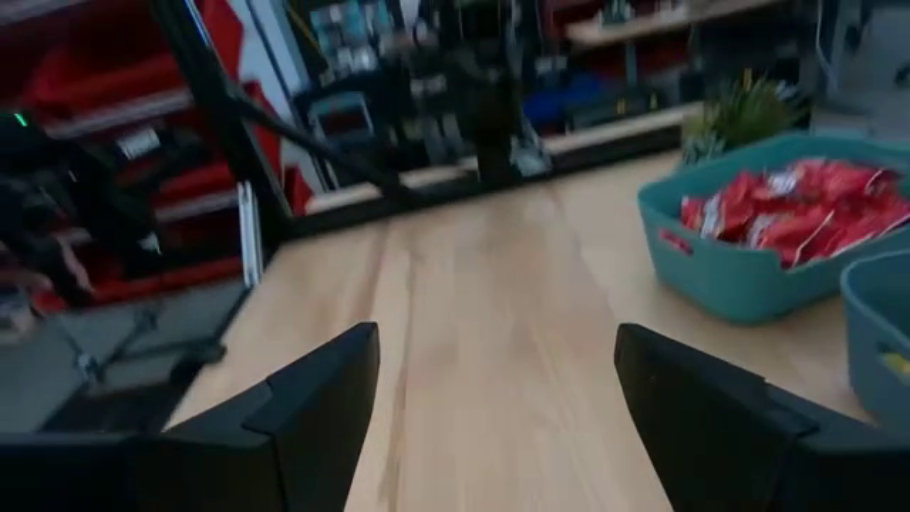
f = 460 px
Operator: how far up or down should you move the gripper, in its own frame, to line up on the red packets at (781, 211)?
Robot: It's 3.2 centimeters down.
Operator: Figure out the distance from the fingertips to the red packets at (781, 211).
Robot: 34.2 centimeters from the fingertips.
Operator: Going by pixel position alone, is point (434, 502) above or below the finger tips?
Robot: In the image, point (434, 502) is below the finger tips.
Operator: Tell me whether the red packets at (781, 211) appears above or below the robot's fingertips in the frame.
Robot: The red packets at (781, 211) appears above the robot's fingertips in the frame.
